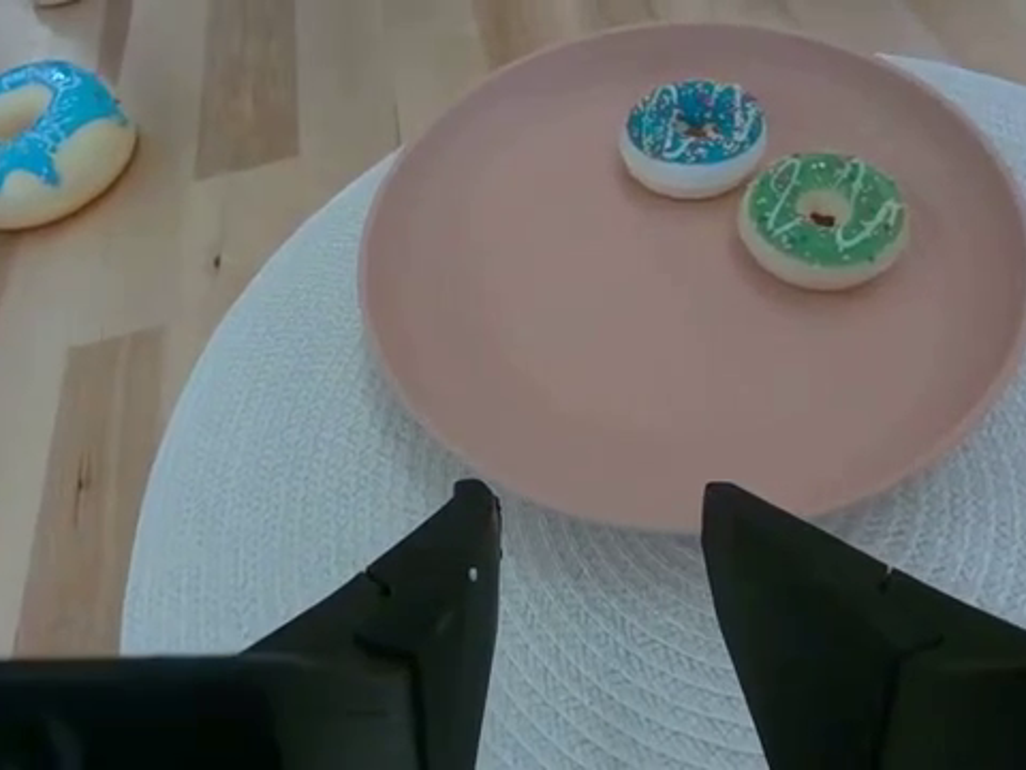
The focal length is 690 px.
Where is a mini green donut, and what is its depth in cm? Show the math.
Pixel: (821, 212)
Edge pixels: (740, 222), (905, 222)
Apparent span = 905 - 740 = 165 px
True span ~ 4.7 cm
Distance = focal length * true span / apparent span = 690 * 4.7 / 165 = 19.7 cm
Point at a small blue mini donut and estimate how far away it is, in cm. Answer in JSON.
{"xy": [28, 142], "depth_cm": 27.1}
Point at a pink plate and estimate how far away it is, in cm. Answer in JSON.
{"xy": [616, 366], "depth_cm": 21.0}
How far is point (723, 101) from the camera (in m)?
0.236
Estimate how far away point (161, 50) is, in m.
0.343
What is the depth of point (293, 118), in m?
0.301
